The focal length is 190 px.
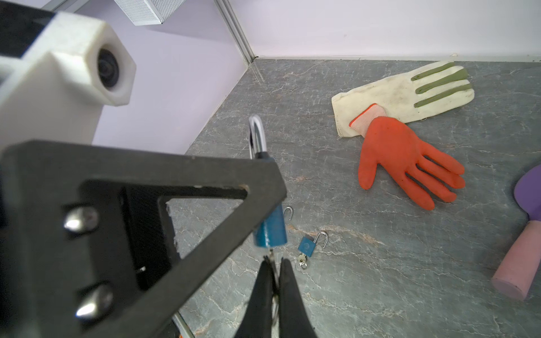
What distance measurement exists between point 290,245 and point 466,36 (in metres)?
0.54

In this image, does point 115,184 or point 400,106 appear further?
point 400,106

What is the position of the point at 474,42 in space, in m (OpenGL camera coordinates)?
(0.419, 0.233, -0.394)

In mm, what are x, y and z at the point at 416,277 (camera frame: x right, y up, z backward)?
(203, -153, -270)

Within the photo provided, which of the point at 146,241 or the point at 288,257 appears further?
the point at 288,257

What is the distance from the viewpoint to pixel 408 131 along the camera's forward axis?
0.35 meters

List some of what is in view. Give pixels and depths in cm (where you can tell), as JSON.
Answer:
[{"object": "orange glove", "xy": [401, 155], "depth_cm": 33.5}, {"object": "white glove", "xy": [395, 96], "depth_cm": 40.7}, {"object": "purple trowel", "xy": [527, 187]}, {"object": "table", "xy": [380, 278], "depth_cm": 28.5}, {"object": "key", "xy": [272, 255]}]

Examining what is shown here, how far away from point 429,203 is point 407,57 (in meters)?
0.36

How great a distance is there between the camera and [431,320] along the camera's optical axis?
0.804 feet

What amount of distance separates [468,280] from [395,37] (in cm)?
48.7

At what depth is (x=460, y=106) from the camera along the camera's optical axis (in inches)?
13.58

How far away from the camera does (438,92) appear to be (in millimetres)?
373

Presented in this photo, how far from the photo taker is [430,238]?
0.931 feet

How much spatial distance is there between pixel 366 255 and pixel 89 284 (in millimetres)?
341

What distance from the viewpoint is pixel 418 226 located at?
0.971 ft

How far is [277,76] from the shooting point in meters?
0.64

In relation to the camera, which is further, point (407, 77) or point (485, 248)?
point (407, 77)

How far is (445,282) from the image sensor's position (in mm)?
256
